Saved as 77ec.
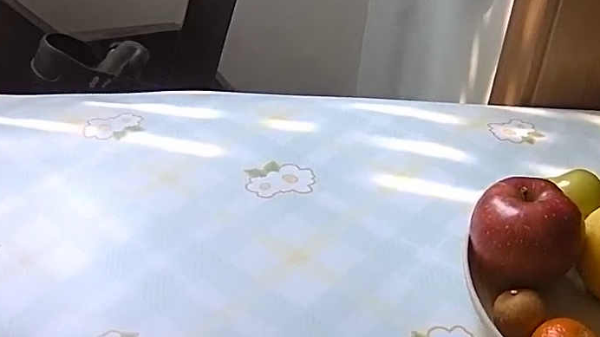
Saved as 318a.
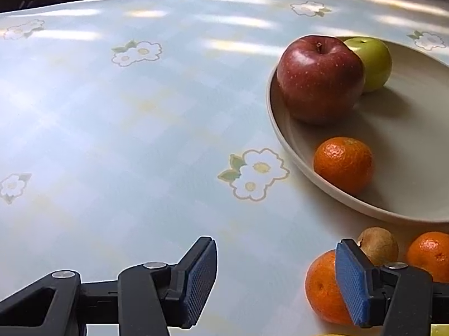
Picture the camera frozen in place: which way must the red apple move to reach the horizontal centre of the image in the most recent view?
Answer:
left
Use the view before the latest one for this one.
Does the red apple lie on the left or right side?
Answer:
right
